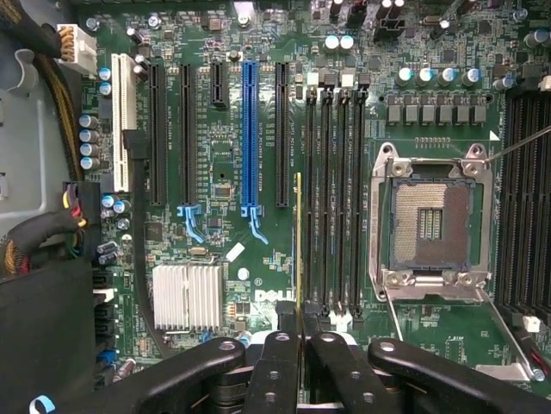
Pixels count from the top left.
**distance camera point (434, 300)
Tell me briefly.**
About 223 mm from the camera.

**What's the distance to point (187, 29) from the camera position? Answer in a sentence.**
It's about 219 mm away.

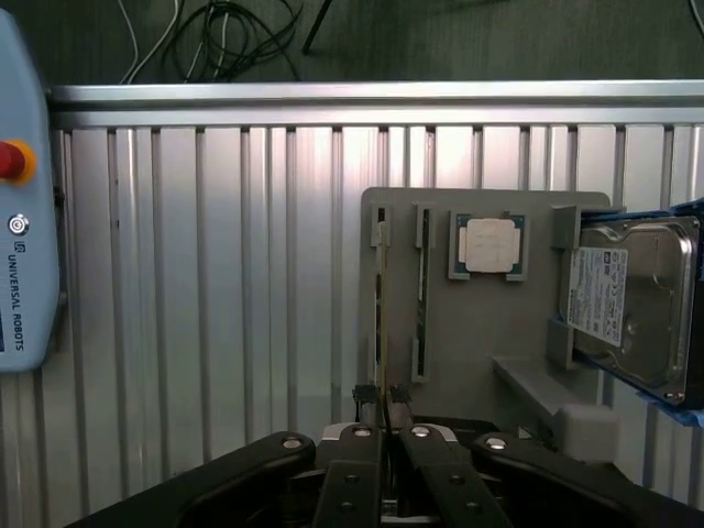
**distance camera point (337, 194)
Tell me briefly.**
About 375 mm from the camera.

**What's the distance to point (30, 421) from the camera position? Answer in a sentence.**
It's about 401 mm away.

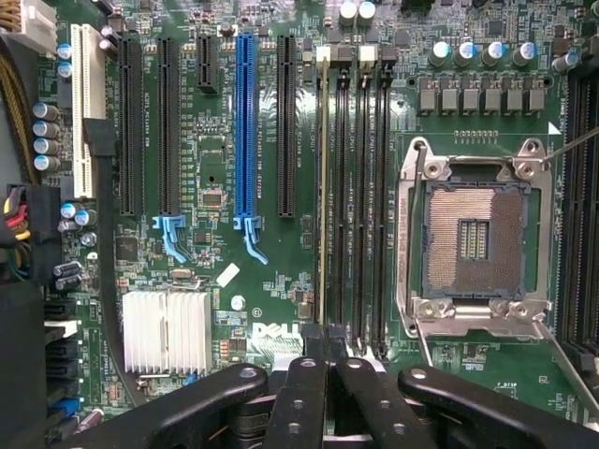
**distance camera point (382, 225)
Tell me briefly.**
About 188 mm from the camera.

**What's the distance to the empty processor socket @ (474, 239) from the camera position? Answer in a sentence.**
It's about 187 mm away.

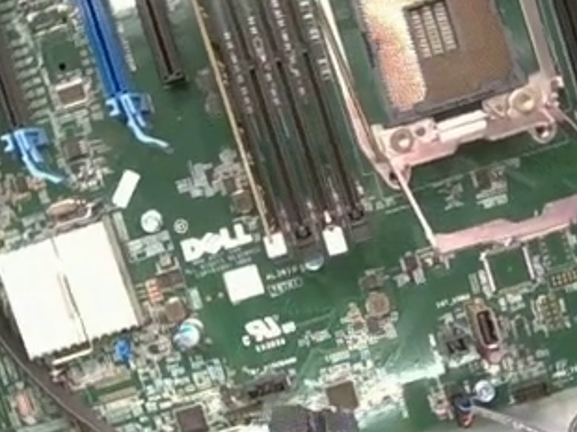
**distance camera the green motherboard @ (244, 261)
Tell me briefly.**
About 278 mm from the camera.

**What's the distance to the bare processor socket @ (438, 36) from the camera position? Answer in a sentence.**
It's about 268 mm away.

